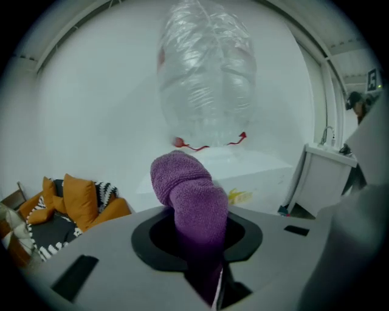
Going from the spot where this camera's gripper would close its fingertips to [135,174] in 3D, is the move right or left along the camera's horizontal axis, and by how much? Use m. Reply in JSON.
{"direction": "left", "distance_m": 0.362}

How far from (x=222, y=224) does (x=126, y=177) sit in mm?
620

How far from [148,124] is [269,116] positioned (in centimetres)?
68.4

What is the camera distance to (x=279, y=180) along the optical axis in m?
0.140

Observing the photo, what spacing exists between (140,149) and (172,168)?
1.540 feet

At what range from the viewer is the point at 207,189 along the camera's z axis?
6.3 cm

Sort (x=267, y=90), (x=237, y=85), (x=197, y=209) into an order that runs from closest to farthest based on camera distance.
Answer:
(x=197, y=209) → (x=237, y=85) → (x=267, y=90)

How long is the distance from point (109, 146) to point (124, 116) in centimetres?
20.6

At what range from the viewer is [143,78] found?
36.9 cm

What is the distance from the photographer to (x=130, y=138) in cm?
43.7

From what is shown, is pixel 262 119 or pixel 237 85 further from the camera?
pixel 262 119

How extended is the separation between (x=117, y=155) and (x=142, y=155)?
0.571 ft

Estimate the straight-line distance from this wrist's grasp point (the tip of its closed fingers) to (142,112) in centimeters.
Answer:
49.6

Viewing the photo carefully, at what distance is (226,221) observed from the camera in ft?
0.202

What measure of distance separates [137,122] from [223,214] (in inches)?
21.05

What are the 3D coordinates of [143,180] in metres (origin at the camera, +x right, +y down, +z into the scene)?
(-0.305, 0.151, 0.495)

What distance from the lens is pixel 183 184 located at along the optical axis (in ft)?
0.228

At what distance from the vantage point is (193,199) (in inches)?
2.38

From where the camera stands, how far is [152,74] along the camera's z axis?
0.370m

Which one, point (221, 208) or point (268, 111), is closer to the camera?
point (221, 208)

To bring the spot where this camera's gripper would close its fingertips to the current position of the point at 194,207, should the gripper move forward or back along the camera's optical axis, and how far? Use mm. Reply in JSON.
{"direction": "back", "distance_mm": 51}

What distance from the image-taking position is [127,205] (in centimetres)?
51.6

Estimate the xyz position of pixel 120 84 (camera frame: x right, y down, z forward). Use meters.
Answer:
(-0.424, -0.405, 0.357)

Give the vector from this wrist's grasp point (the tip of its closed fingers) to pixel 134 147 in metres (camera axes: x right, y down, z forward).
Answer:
(-0.342, -0.098, 0.339)

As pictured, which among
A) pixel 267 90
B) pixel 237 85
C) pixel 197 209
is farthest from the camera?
pixel 267 90

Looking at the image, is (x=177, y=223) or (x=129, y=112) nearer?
(x=177, y=223)

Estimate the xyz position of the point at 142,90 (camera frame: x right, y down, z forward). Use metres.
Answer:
(-0.273, -0.342, 0.387)
